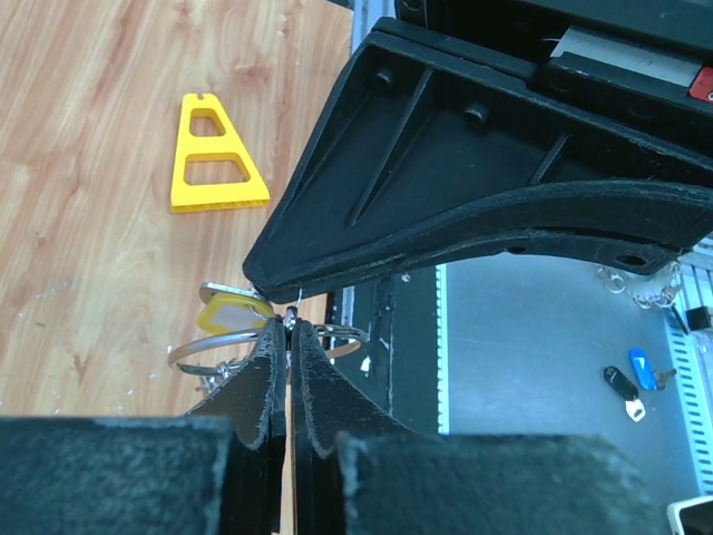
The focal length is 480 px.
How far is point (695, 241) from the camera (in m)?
0.113
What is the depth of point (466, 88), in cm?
12.6
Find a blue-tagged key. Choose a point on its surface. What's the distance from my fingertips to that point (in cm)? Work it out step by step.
Where the fingertips would meet: at (289, 328), depth ~ 14.9 cm
Blue-tagged key: at (637, 356), depth ~ 58.0 cm
Forward = object depth - fingertip depth = 58.0 - 14.9 = 43.1 cm
Right of the fingertips ~ 42.0 cm
Down from the fingertips ~ 8.5 cm
Total distance = sqrt(forward**2 + right**2 + down**2) = sqrt(43.1**2 + 42.0**2 + 8.5**2) = 60.8 cm
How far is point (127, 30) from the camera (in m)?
0.505
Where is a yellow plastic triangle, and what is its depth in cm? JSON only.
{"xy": [221, 147], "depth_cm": 48.0}
